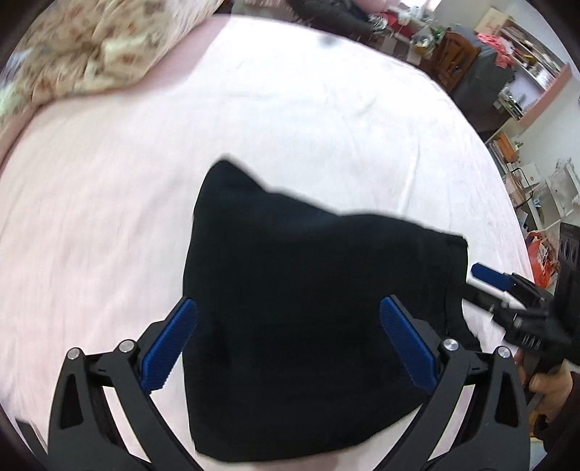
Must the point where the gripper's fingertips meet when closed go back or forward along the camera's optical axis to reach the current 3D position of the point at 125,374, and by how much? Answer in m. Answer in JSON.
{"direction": "back", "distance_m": 0.088}

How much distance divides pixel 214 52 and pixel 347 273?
530 millimetres

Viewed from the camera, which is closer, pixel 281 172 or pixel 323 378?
pixel 323 378

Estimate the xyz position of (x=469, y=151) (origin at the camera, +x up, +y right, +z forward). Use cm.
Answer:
(27.0, 57.3, 49.7)

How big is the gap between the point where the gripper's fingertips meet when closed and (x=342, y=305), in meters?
0.050

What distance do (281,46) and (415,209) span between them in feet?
1.734

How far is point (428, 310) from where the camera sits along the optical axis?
0.654 ft

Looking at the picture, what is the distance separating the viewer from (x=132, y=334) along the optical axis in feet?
0.488

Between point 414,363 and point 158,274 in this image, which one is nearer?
point 414,363

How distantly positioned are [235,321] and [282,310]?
33mm

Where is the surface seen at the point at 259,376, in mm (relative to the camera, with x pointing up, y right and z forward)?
(-94, -20, 128)

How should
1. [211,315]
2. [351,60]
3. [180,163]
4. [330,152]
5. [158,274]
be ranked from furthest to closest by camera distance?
[351,60], [330,152], [180,163], [158,274], [211,315]

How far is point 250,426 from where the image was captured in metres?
0.113

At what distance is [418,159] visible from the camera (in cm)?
37.2

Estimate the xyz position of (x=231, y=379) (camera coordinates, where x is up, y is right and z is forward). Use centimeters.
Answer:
(-9.5, -3.8, 12.4)

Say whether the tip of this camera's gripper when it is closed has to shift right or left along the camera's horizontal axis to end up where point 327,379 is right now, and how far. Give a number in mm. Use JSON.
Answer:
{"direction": "right", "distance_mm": 29}

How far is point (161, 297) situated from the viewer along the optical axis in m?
0.171

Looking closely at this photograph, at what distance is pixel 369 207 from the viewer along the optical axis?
282 millimetres

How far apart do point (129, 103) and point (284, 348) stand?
403 mm

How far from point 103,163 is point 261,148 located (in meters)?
0.214

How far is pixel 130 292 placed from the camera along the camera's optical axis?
0.535ft

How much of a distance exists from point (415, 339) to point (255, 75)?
1.495ft

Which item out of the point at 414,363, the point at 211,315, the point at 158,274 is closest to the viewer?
the point at 414,363

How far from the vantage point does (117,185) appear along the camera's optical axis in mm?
196

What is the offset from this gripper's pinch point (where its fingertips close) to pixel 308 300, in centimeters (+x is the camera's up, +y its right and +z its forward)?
(-0.9, 1.4, 2.1)

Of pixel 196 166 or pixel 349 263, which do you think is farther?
pixel 196 166

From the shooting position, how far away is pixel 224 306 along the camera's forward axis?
140 millimetres
